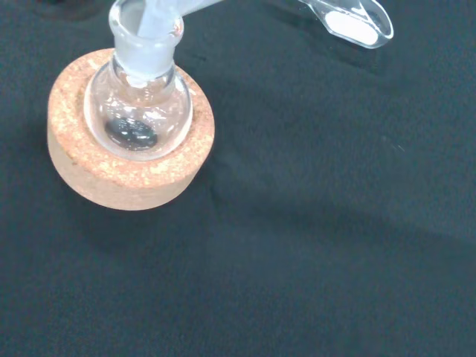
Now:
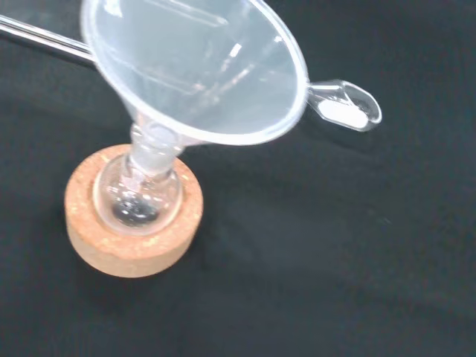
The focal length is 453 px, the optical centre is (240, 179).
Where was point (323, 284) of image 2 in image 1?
[341, 215]
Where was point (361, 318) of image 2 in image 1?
[380, 250]
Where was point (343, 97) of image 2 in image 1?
[355, 5]
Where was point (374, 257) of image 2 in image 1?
[389, 186]
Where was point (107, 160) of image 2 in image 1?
[96, 66]
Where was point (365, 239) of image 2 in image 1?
[380, 166]
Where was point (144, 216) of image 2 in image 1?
[147, 137]
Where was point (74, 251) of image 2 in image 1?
[59, 178]
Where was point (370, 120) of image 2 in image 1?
[382, 35]
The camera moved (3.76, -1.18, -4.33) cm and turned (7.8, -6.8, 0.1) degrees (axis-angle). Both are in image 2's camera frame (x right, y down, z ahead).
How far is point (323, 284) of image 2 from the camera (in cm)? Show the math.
In image 1: (341, 215)
Lens distortion: small
Corrected for the turn = (341, 215) rotated by (-7.8, 6.8, -0.1) degrees = (402, 280)
Disparity in x = 402 - 323 = 79 px
Pixels from centre = 402 - 240 = 162 px
Depth = (focal length * move right - pixels from centre * move ahead) / disparity = (453 * 3.76 - 162 * (-4.33)) / 79 = (1703.28 - (-701.46)) / 79 = 2404.74 / 79 = 30.4 cm
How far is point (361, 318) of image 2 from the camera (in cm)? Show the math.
In image 1: (380, 250)
Lens distortion: small
Corrected for the turn = (380, 250) rotated by (-7.8, 6.8, -0.1) degrees = (447, 320)
Disparity in x = 447 - 361 = 86 px
Pixels from centre = 447 - 240 = 207 px
Depth = (focal length * move right - pixels from centre * move ahead) / disparity = (453 * 3.76 - 207 * (-4.33)) / 86 = (1703.28 - (-896.31)) / 86 = 2599.59 / 86 = 30.2 cm
